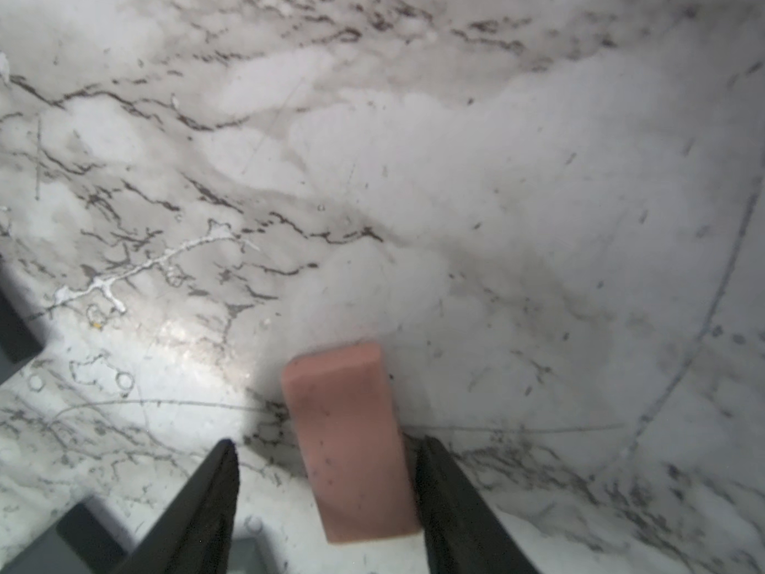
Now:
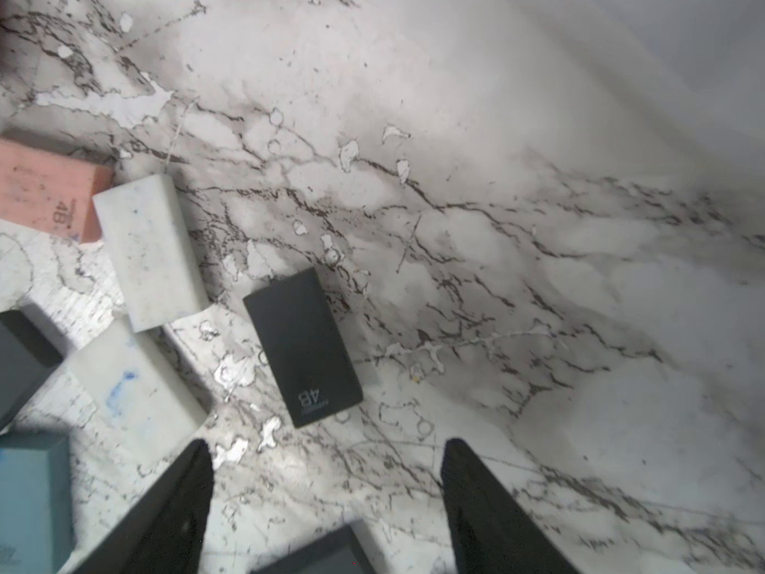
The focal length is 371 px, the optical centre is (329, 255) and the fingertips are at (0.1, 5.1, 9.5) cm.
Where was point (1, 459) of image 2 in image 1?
out of view
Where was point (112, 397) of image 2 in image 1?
out of view
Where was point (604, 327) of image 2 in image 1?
[295, 210]
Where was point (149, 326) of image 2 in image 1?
out of view
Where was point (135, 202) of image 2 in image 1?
out of view
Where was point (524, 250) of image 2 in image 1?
[171, 132]
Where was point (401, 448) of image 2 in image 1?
[107, 409]
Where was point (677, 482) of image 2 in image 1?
[439, 394]
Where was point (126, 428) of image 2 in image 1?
out of view
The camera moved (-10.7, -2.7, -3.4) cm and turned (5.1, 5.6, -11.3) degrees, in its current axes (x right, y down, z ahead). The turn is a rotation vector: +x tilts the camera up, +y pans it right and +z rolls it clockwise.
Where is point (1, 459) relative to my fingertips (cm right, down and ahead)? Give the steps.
Same point in image 1: out of view, so can't triangulate
Estimated depth ≈ 12.7 cm
Right of the camera ≈ -11.2 cm
Down from the camera ≈ 6.6 cm
From the fingertips = (right, down, depth) − fingertips = (-11.2, 6.6, 12.7) − (0.1, 5.1, 9.5) = (-11.3, 1.5, 3.2) cm
Between the fingers? no
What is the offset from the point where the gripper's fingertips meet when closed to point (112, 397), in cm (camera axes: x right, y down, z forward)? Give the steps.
Same point in image 1: out of view, so can't triangulate
Estimated depth ≈ 12.4 cm
Right of the camera ≈ -7.3 cm
Down from the camera ≈ 4.5 cm
From the fingertips = (right, down, depth) − fingertips = (-7.3, 4.5, 12.4) − (0.1, 5.1, 9.5) = (-7.4, -0.6, 2.9) cm
Between the fingers? no
